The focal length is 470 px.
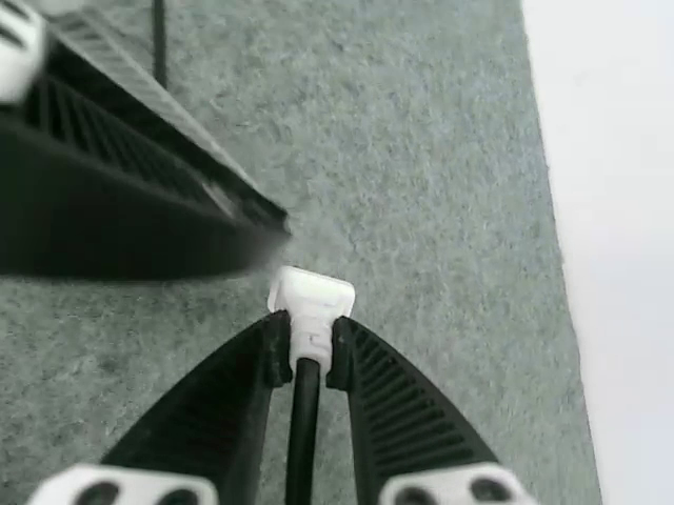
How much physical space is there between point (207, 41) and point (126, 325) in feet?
0.552

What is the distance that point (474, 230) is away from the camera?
40.0 centimetres

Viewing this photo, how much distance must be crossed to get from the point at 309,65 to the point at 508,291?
254 mm

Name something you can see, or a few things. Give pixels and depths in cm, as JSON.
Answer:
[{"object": "held plug", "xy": [313, 294], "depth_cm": 13.6}]

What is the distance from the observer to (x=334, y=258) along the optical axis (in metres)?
0.322

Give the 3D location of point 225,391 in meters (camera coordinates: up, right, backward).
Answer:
(-0.029, -0.025, -0.098)

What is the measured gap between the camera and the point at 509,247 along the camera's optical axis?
42.4 cm

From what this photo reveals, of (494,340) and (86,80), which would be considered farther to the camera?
(494,340)

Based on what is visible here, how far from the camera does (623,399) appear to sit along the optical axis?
0.439m

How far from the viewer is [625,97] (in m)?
0.399

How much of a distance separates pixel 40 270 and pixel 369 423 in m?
0.063

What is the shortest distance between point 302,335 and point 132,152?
66mm

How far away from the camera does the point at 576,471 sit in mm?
466

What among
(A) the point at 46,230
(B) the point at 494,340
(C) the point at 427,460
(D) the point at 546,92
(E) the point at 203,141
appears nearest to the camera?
(A) the point at 46,230

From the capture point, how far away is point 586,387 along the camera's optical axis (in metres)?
0.469

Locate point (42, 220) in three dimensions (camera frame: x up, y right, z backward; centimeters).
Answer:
(0.4, -3.9, -6.0)

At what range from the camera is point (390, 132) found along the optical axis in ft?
1.157

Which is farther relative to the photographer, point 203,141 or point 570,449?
point 570,449
